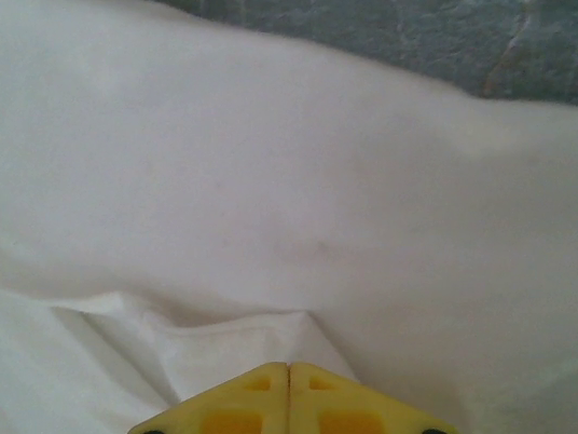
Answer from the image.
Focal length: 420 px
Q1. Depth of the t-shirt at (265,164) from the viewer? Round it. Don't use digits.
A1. Twelve centimetres

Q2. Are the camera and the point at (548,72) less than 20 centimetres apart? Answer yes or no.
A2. Yes

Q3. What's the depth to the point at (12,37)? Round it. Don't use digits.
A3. Sixteen centimetres

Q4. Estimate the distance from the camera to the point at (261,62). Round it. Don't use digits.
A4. Twelve centimetres

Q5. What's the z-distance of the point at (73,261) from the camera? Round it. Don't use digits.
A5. Seventeen centimetres

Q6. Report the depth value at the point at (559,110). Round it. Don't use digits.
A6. Nine centimetres

